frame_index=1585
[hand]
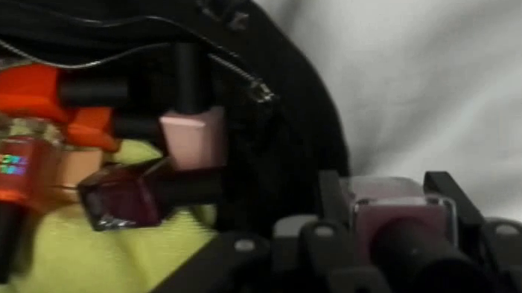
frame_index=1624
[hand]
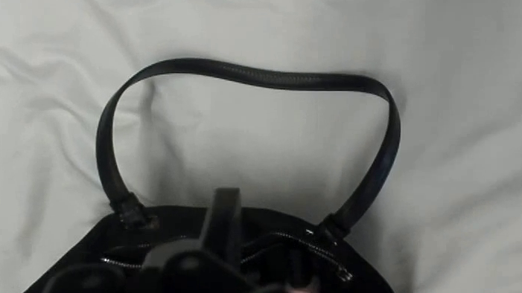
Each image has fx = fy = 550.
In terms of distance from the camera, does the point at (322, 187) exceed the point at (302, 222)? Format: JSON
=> {"answer": true}
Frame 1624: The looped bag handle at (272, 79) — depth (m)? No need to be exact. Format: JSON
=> {"answer_m": 0.45}
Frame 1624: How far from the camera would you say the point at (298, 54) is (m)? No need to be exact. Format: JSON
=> {"answer_m": 0.44}
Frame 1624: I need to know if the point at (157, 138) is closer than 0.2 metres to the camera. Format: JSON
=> {"answer": false}
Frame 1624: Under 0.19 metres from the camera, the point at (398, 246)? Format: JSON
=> {"answer": false}
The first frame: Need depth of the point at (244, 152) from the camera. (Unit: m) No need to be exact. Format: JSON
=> {"answer_m": 0.29}
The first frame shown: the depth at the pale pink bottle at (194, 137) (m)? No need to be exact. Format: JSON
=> {"answer_m": 0.26}
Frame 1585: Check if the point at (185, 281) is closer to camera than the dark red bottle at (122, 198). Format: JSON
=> {"answer": true}
